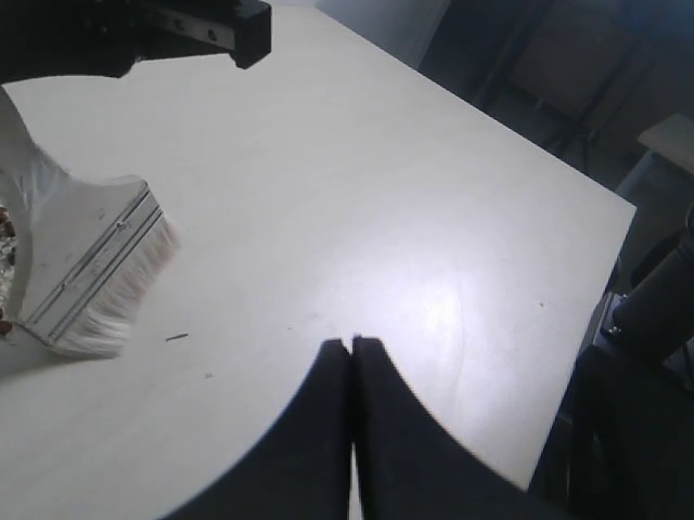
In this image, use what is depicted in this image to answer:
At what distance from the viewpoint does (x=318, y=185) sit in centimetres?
52.8

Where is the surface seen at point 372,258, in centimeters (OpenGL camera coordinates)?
(2.4, -2.0, -46.8)

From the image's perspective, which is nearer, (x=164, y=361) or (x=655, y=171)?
(x=164, y=361)

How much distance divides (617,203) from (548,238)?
26.2 centimetres

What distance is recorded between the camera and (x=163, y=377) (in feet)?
0.996

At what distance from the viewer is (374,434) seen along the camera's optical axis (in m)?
0.078

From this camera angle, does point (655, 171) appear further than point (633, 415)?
Yes

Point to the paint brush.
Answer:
(91, 264)

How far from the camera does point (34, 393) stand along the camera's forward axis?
270 mm

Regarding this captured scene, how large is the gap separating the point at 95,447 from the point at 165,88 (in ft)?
1.329

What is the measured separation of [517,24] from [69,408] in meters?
2.762

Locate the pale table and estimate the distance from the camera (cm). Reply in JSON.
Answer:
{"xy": [381, 194], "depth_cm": 56.2}

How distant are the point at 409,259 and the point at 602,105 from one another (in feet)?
8.666

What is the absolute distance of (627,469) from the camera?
400 millimetres

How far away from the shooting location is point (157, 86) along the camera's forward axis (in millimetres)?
562

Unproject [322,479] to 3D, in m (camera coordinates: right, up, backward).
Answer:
(-0.003, -0.030, -0.067)

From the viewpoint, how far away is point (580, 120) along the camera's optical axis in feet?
8.597

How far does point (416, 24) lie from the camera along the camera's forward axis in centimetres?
163.3

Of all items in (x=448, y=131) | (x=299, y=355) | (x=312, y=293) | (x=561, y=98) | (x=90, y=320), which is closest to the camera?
(x=90, y=320)
